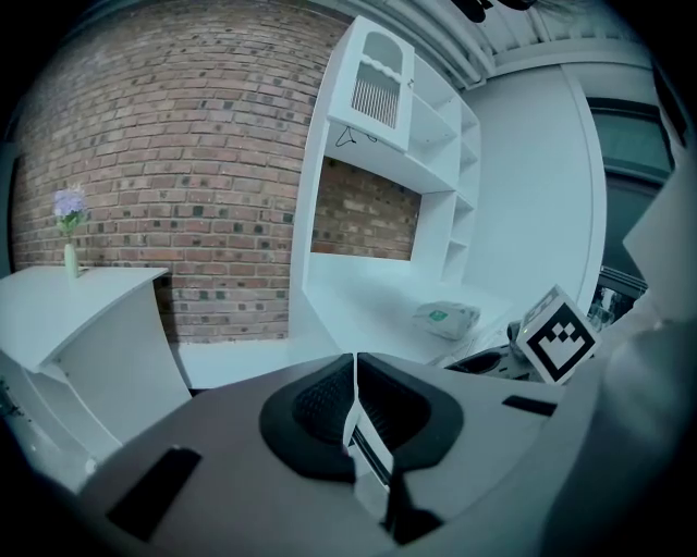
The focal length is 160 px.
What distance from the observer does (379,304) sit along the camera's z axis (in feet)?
1.459

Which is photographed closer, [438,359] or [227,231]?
[438,359]

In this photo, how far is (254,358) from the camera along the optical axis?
708mm

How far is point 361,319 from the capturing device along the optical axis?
1.141 feet

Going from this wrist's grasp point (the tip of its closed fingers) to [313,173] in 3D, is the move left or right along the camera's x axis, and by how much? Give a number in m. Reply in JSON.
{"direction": "left", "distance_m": 0.113}

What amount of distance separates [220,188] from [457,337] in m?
0.882

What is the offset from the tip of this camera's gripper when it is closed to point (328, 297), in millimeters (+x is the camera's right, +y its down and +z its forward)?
(-68, 4, 331)

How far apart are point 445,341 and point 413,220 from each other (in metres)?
0.905

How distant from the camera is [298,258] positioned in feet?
1.678

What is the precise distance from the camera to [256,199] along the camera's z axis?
581mm

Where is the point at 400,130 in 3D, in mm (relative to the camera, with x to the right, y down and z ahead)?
(170, -506, 443)

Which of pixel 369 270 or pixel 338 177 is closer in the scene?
pixel 338 177

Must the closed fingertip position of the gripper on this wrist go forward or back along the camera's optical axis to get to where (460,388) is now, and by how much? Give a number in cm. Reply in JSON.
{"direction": "back", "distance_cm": 5.4}

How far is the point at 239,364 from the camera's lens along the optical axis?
0.673 meters

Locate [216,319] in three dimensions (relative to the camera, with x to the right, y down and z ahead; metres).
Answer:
(-0.612, 0.196, 0.616)

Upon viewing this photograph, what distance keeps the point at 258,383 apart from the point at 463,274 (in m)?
1.199

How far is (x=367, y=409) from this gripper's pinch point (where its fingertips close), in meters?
0.040

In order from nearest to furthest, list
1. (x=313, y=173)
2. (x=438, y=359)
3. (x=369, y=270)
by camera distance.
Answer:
1. (x=438, y=359)
2. (x=313, y=173)
3. (x=369, y=270)

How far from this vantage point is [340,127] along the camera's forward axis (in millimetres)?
391

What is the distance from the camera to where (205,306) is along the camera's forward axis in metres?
0.580

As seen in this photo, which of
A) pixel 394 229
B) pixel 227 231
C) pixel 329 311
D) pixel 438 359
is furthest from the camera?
pixel 394 229

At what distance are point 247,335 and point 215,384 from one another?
13.81 inches

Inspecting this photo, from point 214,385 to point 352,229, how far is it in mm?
1110

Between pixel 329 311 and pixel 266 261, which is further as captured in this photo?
pixel 266 261

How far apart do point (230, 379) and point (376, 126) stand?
125.2 centimetres

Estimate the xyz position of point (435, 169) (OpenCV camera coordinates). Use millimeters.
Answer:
(470, -600, 764)

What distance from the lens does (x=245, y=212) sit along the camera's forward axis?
575mm
